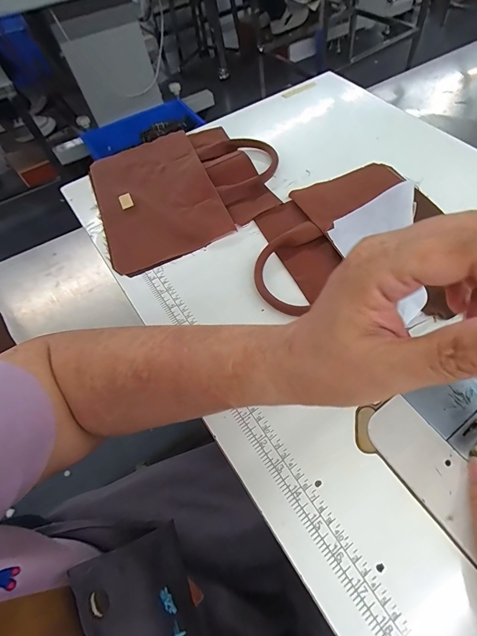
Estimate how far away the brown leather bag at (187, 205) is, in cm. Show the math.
Edge pixels: (102, 223), (278, 157)
Physical size ≈ 26.9 cm
Apparent size = √((278 − 102)² + (223 − 157)²) = 188 px
Focal length ≈ 350 px
Distance from the camera = focal length × physical size / apparent size = 350 × 26.9 / 188 = 50.1 cm
